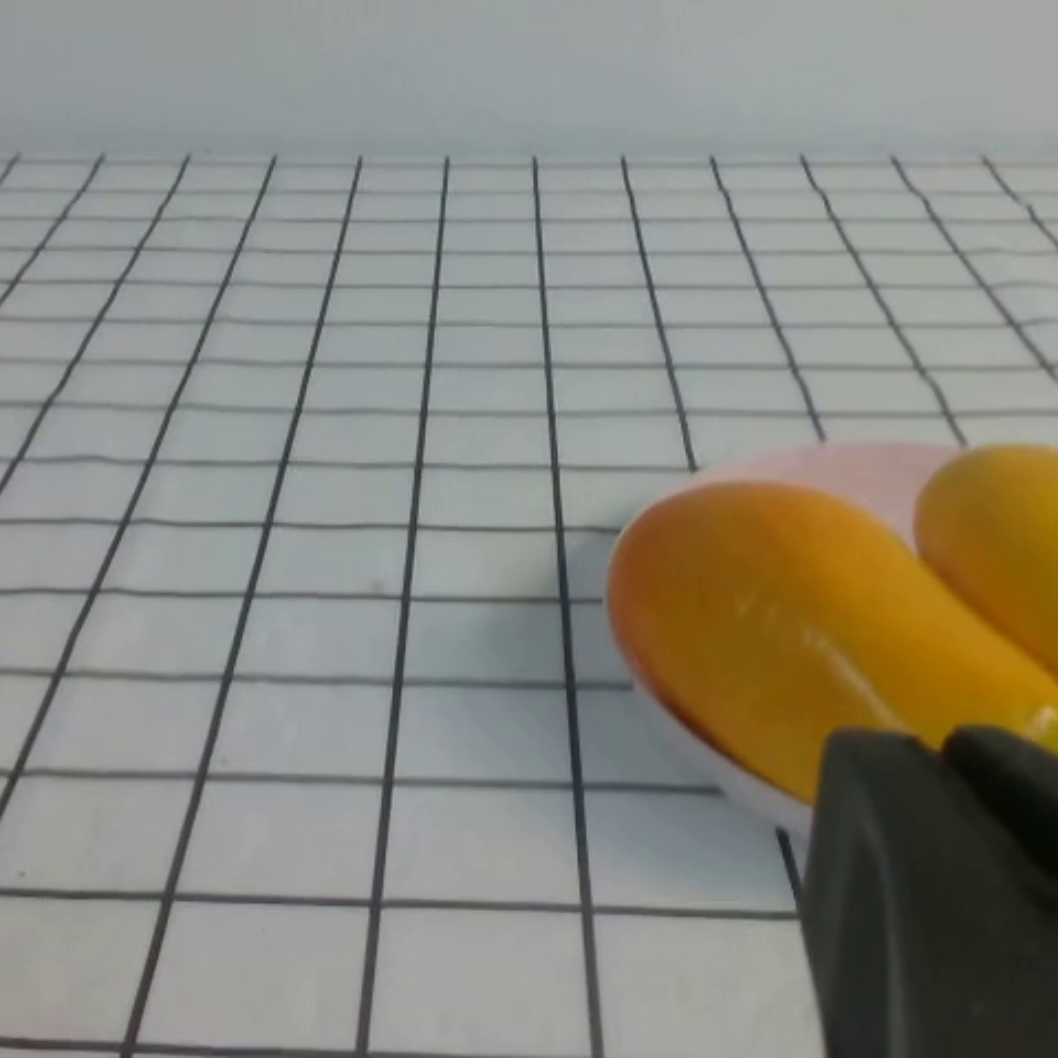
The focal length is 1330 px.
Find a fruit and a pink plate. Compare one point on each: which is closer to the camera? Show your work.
Fruit: pixel (779, 616), depth ~ 31.2 cm
Pink plate: pixel (880, 479), depth ~ 44.2 cm
Compare the depths: 31.2 < 44.2
Closer: fruit
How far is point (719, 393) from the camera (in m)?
0.527
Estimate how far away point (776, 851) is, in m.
0.325
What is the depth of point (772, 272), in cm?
62.2
